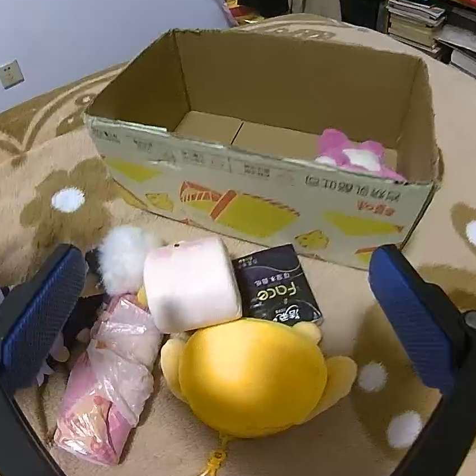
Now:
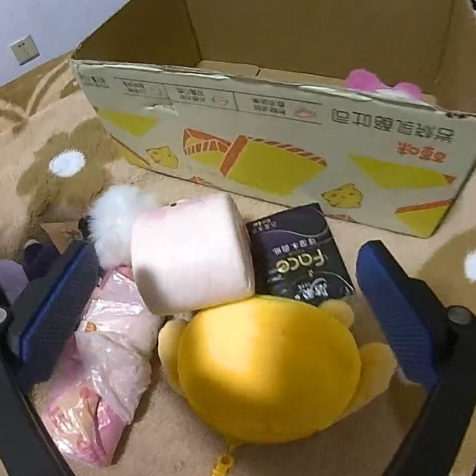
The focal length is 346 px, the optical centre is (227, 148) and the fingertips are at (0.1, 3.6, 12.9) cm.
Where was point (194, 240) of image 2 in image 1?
[195, 275]
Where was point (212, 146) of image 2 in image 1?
[205, 196]
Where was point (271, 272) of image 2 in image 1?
[253, 299]
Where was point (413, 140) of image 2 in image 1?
[369, 200]
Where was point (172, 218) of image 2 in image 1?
[177, 257]
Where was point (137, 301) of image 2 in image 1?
[142, 323]
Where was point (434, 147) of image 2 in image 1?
[386, 205]
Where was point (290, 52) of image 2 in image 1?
[271, 108]
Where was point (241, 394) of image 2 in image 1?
[233, 397]
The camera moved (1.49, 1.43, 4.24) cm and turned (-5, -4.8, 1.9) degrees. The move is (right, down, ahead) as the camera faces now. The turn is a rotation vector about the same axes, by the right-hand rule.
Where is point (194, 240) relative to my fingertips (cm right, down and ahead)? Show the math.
Same point in image 1: (195, 275)
Lens distortion: small
Corrected for the turn = (195, 275) rotated by (5, 4.8, -1.9) degrees = (228, 242)
Parallax in x = 228 - 194 = 34 px
Pixels from centre = 228 - 227 = 1 px
Depth = (focal length * move right - pixels from centre * move ahead) / parallax = (346 * 1.49 - 1 * 4.24) / 34 = (515.54 - 4.24) / 34 = 511.3 / 34 = 15.0 cm
Right of the camera = (x - centre x) * depth / focal length = (194 - 227) * 15.0 / 346 = -1.4 cm
Down from the camera = (y - centre y) * depth / focal length = (240 - 148) * 15.0 / 346 = 4.0 cm
Offset = (right, down, depth) - fingertips = (-1.4, 4.0, 15.0) - (0.1, 3.6, 12.9) = (-1.5, 0.4, 2.1) cm
If I closed now, would that point be between the fingertips? no
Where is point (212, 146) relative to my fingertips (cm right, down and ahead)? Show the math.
Same point in image 1: (205, 196)
Lens distortion: small
Corrected for the turn = (205, 196) rotated by (5, 4.8, -1.9) degrees = (235, 166)
Parallax in x = 235 - 212 = 23 px
Pixels from centre = 235 - 227 = 8 px
Depth = (focal length * move right - pixels from centre * move ahead) / parallax = (346 * 1.49 - 8 * 4.24) / 23 = (515.54 - 33.92) / 23 = 481.62 / 23 = 20.9 cm
Right of the camera = (x - centre x) * depth / focal length = (212 - 227) * 20.9 / 346 = -0.9 cm
Down from the camera = (y - centre y) * depth / focal length = (146 - 148) * 20.9 / 346 = -0.1 cm
Offset = (right, down, depth) - fingertips = (-0.9, -0.1, 20.9) - (0.1, 3.6, 12.9) = (-1.0, -3.7, 8.0) cm
If I closed now, would that point be between the fingertips? no
